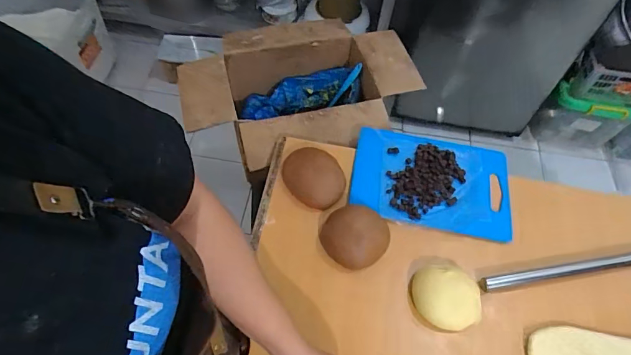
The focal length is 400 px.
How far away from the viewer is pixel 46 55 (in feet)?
0.875

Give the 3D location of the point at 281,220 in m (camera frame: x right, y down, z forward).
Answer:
(-0.059, 0.076, 0.700)

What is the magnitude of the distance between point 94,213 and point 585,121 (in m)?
1.752

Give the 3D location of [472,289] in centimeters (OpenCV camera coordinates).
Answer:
(24.6, 17.6, 62.7)

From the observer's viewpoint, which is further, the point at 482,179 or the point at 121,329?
the point at 482,179

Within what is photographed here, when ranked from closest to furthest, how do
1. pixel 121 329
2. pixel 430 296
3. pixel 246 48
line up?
pixel 121 329 < pixel 430 296 < pixel 246 48

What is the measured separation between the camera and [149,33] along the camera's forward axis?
5.435 feet

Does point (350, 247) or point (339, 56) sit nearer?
point (350, 247)

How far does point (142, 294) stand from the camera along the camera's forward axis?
251 mm

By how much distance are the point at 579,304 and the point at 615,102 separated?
115.6 centimetres

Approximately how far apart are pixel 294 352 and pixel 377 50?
2.319ft

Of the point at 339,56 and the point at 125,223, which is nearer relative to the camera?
the point at 125,223

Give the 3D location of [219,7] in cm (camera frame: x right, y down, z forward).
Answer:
(-39.3, -69.7, 164.3)

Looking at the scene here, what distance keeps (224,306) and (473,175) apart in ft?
1.747

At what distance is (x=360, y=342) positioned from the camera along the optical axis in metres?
0.621

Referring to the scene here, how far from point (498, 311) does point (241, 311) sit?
1.394 ft

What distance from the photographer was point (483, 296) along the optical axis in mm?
645

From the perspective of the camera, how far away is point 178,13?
5.363 ft

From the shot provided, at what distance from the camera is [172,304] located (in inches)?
10.70

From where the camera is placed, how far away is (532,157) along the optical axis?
1.647 metres

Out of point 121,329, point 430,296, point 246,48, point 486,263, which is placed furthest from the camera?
point 246,48

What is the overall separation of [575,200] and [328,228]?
19.00 inches

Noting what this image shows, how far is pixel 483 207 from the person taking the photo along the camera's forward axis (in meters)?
0.730
